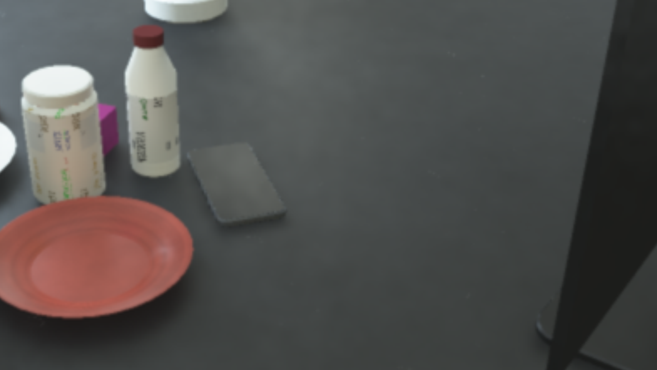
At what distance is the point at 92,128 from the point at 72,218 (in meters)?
0.088

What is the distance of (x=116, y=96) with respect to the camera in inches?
47.79

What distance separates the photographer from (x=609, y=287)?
645 mm

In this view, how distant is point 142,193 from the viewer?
103.3 centimetres

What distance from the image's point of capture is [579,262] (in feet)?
1.855

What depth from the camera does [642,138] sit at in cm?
59.2

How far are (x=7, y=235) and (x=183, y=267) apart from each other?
0.564 feet

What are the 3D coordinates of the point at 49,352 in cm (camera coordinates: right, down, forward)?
(-22.6, 13.5, 82.4)

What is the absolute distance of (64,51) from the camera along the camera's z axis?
51.89 inches

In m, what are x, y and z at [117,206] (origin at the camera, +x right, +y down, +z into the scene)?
(-0.202, 0.021, 0.980)

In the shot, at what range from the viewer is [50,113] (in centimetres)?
94.4

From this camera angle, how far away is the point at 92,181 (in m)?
0.998
